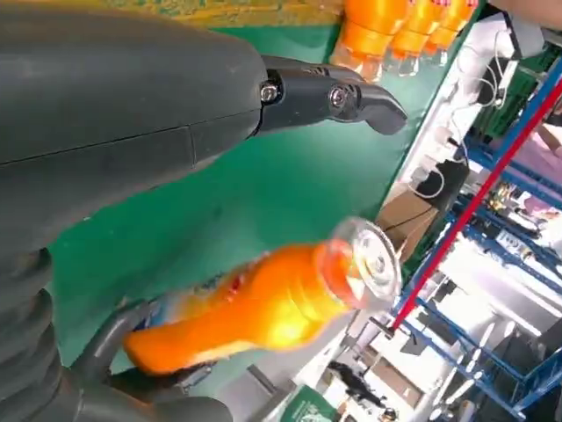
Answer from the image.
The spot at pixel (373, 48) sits 43.4 cm from the camera.
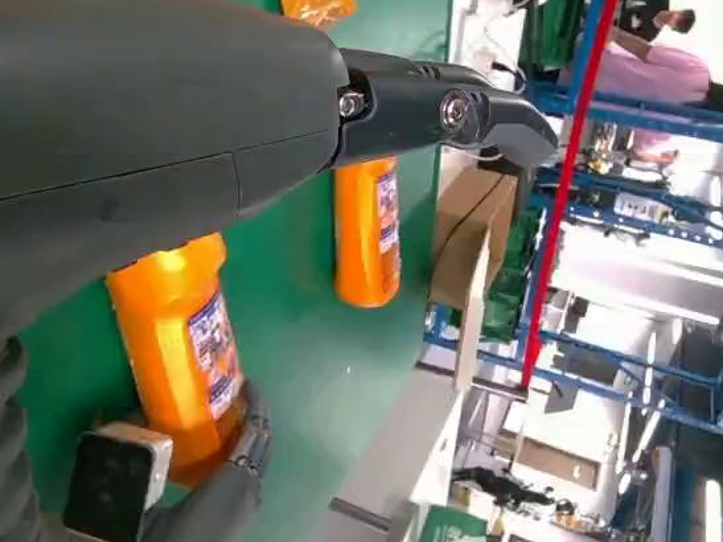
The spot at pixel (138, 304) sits 38.1 cm from the camera.
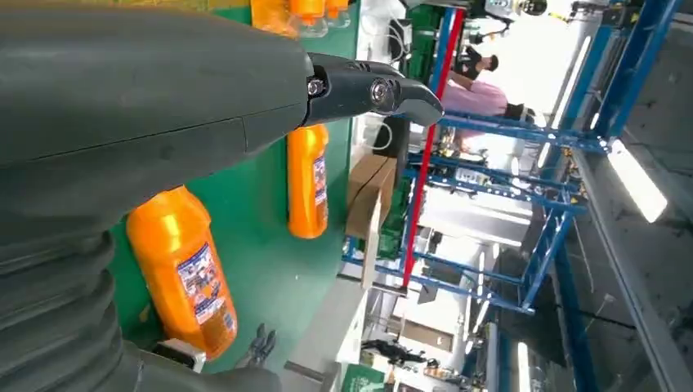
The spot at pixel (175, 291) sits 38.7 cm from the camera.
